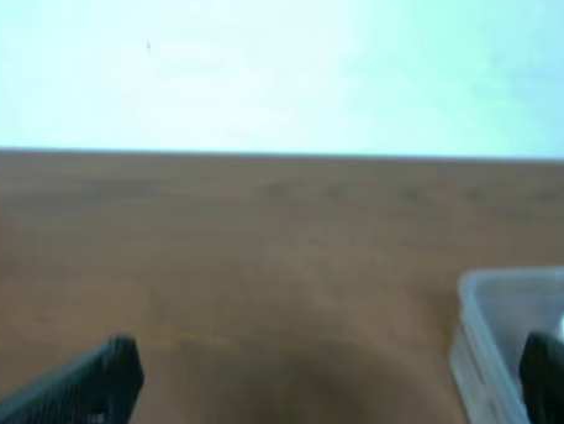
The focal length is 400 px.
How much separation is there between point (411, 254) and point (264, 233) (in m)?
0.183

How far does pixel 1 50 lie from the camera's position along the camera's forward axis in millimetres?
583

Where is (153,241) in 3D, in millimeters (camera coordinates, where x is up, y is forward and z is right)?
(-36, 504, -154)

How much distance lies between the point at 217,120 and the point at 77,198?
22.4 centimetres

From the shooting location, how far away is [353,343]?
0.383 m

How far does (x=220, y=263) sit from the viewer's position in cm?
47.2

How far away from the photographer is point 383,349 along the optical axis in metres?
0.376

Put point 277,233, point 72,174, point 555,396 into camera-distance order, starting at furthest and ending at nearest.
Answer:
point 72,174, point 277,233, point 555,396

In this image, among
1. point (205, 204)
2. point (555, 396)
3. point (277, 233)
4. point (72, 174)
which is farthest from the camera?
point (72, 174)

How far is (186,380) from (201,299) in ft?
0.293

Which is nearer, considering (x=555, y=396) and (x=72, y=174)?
(x=555, y=396)

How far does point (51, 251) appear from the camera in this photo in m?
0.498

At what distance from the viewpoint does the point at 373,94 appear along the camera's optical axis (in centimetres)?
57.0

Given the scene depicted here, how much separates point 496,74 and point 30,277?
640mm

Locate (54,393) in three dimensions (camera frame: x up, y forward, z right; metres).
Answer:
(-0.030, 0.070, -0.038)

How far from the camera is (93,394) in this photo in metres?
0.080

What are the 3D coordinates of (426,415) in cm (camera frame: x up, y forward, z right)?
(-17.2, 32.6, 12.2)

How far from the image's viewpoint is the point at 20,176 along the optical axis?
2.040ft

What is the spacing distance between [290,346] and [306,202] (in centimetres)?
22.3

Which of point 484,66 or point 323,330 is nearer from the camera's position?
point 323,330

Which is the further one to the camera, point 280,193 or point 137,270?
point 280,193

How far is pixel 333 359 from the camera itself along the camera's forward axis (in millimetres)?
371

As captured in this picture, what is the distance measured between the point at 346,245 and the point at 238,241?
0.131 metres
